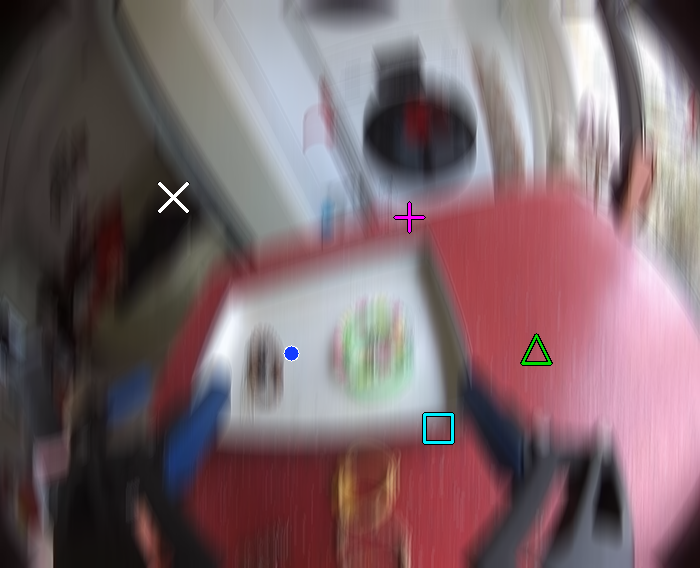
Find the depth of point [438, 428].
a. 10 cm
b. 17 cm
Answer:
b
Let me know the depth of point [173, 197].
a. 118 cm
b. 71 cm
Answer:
a
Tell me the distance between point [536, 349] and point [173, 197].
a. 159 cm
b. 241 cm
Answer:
a
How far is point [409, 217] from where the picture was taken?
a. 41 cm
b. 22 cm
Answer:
a
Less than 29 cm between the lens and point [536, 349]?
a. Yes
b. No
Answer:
a
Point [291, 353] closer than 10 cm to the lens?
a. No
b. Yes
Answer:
a
